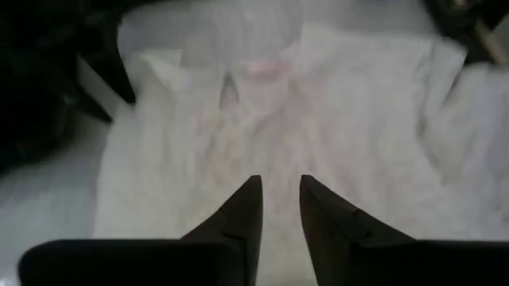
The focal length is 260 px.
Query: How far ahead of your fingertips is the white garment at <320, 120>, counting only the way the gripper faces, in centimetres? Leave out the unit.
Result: 12.5
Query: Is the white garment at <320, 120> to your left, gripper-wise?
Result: nope
